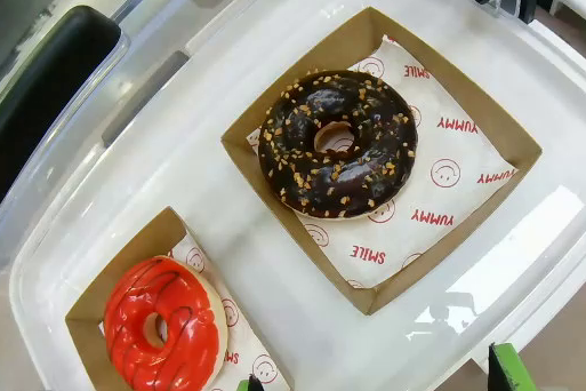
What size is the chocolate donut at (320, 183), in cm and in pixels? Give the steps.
Real size ≈ 8.8 cm
Edges: (259, 144), (416, 144)
Apparent size = 416 - 259 = 157 px
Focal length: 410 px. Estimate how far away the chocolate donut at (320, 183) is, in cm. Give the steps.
Depth = focal length × real size / apparent size = 410 × 8.8 / 157 = 23.0 cm
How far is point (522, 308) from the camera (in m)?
0.204
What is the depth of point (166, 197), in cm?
27.7
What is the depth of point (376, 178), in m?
0.216
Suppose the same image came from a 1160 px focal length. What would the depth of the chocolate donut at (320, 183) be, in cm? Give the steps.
Depth = focal length × real size / apparent size = 1160 × 8.8 / 157 = 65.0 cm
